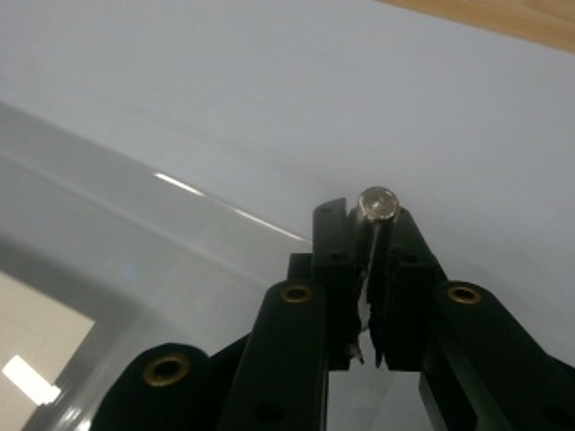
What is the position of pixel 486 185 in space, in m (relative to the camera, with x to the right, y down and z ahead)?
(0.088, -0.013, 0.165)

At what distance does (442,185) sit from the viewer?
0.17 metres

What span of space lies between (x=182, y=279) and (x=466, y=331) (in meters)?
0.13

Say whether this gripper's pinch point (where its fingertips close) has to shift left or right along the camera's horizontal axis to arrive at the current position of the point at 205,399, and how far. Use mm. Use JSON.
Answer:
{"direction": "left", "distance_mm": 30}

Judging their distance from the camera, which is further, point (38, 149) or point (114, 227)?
point (38, 149)

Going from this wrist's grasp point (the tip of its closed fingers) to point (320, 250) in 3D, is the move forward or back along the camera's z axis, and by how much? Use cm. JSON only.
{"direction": "back", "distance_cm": 2.9}

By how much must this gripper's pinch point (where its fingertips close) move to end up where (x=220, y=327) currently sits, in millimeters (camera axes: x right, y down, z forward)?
(-44, 37, 42)

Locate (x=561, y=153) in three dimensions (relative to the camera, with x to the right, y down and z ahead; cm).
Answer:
(12.5, -2.8, 16.8)

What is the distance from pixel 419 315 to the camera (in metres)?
0.08

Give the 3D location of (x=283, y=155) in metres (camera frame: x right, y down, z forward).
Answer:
(-0.002, -0.029, 0.192)

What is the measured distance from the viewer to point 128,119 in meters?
0.22

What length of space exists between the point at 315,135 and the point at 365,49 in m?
0.07

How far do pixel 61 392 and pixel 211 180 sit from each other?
0.338 feet

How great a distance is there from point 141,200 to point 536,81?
0.21m

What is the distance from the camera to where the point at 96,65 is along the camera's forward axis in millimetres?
254

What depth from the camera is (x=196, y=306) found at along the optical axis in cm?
15.9

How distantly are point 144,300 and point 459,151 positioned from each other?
0.15 metres

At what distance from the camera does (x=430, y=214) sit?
16.3cm

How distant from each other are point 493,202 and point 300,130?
9.7 cm

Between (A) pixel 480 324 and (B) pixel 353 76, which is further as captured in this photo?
(B) pixel 353 76

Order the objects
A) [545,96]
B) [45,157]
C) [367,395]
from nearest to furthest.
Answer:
[367,395], [545,96], [45,157]

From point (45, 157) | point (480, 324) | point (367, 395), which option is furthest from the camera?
point (45, 157)

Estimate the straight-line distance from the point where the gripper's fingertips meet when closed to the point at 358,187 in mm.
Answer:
68

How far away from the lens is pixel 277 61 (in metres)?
0.23

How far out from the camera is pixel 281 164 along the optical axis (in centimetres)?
18.9

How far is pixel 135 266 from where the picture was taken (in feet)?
0.57

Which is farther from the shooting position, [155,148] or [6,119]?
[6,119]
